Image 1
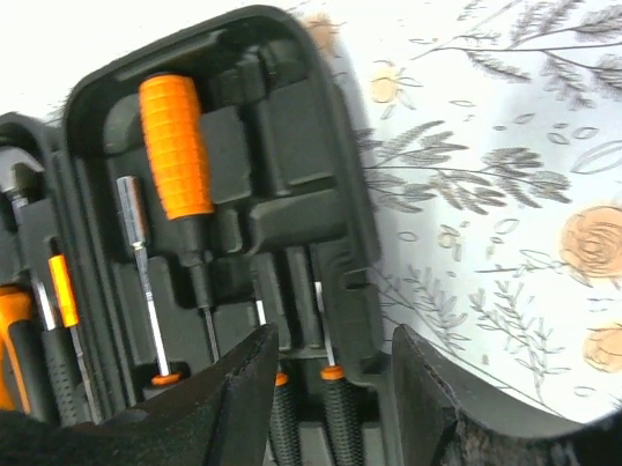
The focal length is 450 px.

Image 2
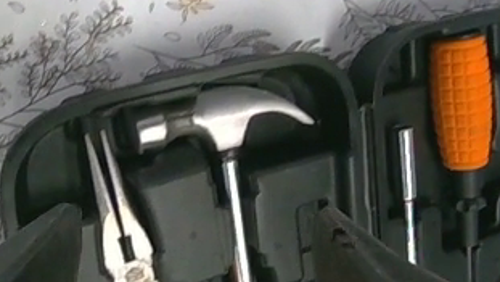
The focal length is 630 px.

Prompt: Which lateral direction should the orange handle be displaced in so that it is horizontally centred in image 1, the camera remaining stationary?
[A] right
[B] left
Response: A

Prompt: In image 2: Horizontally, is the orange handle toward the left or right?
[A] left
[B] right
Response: B

